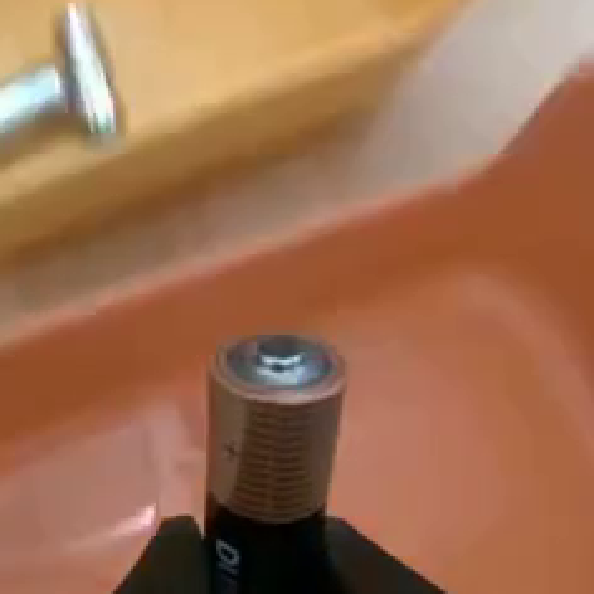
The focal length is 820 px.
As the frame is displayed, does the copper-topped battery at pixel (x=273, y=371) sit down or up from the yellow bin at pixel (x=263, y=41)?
down

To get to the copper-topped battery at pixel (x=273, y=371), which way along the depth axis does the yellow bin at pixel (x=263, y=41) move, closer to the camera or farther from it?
closer

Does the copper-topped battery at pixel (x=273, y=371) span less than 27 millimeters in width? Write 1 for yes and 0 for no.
1

